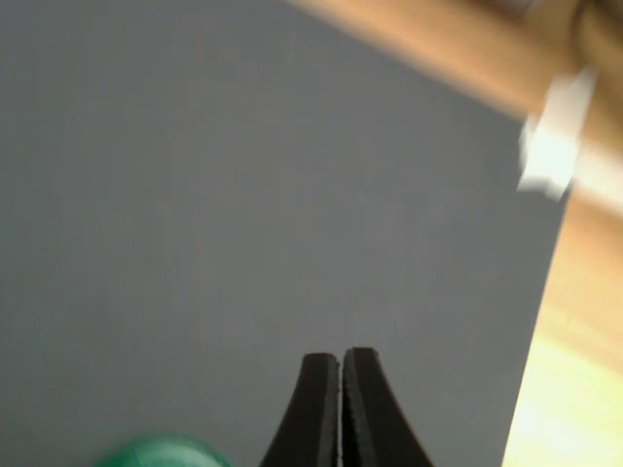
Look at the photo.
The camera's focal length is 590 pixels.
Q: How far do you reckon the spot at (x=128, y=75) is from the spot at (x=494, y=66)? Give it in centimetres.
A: 22.6
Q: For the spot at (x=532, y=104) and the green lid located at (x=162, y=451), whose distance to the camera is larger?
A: spot at (x=532, y=104)
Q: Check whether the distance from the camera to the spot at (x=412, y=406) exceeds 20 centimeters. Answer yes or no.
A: Yes.
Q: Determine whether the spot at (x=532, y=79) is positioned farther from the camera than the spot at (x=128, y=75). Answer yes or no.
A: Yes.
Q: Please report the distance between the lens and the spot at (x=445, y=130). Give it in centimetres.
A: 36.4
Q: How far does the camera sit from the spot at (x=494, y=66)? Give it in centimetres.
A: 38.3
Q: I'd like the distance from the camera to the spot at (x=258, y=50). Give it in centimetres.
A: 34.9
